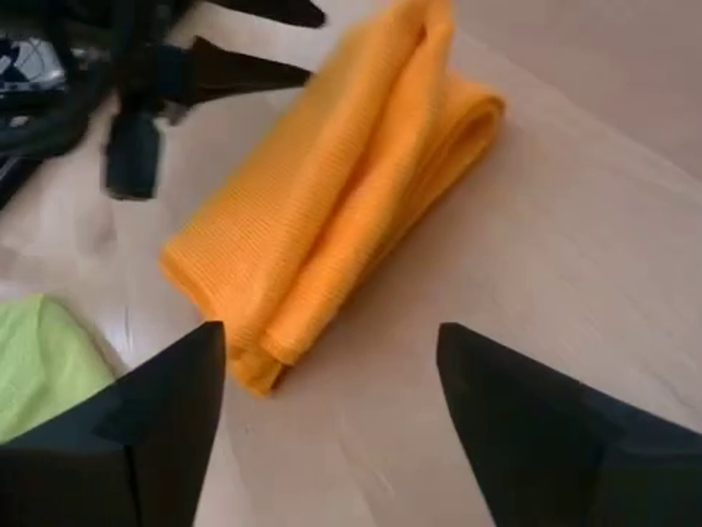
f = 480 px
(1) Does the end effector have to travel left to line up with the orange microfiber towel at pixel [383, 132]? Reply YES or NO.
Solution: NO.
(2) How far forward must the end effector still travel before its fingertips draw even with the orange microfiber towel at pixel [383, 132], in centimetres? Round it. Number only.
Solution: 8
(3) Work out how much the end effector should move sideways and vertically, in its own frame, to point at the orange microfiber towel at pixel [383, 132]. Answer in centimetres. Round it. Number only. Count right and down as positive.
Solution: [2, -4]
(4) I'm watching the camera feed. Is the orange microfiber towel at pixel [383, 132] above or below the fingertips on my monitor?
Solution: Above.
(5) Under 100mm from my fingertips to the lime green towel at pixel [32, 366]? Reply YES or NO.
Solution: NO.
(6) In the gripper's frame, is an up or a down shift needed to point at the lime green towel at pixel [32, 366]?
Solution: down
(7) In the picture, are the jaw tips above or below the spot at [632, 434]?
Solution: Above.
